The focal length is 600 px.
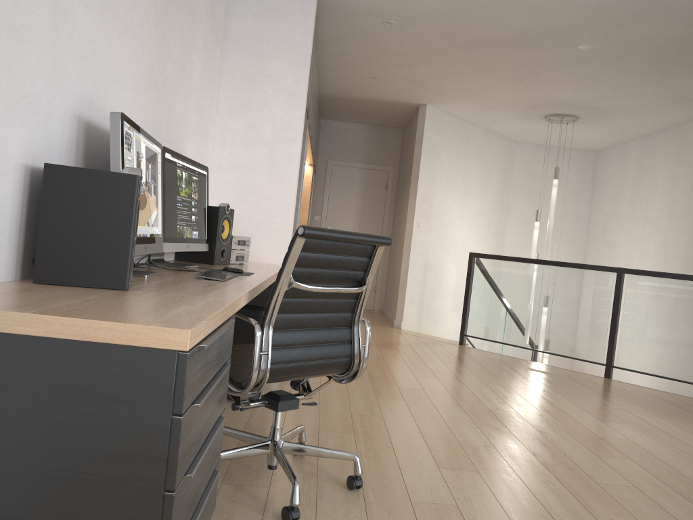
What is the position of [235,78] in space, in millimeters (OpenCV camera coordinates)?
(-759, -1242, 4117)

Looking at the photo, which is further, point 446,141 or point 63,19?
point 446,141

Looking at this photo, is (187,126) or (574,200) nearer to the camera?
(187,126)

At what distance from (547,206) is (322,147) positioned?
3.42m

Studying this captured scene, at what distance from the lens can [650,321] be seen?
5198 millimetres

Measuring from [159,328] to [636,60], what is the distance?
16.3 feet

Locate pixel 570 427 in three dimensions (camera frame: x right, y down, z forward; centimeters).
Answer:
(134, 100, 359)

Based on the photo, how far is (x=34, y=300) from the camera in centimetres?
132

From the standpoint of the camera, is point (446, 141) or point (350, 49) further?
point (446, 141)

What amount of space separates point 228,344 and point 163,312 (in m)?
0.38

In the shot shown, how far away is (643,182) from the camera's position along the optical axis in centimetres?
746

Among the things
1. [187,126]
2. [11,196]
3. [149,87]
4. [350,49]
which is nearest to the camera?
[11,196]

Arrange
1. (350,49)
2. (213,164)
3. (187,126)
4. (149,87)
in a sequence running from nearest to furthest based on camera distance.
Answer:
(149,87) → (187,126) → (213,164) → (350,49)

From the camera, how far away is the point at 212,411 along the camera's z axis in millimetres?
1540

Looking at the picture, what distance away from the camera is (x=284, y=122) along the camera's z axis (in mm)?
4138

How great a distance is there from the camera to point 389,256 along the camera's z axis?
8.73 m

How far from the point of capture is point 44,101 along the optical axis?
1.71m

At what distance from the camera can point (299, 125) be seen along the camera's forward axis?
4143 millimetres

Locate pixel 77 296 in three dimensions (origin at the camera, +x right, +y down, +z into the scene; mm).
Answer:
(-658, 89, 1469)

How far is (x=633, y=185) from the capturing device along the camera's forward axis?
769 centimetres

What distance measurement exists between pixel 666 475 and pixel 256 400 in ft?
6.79

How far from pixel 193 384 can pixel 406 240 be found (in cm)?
611

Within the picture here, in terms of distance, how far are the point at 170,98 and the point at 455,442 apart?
225cm
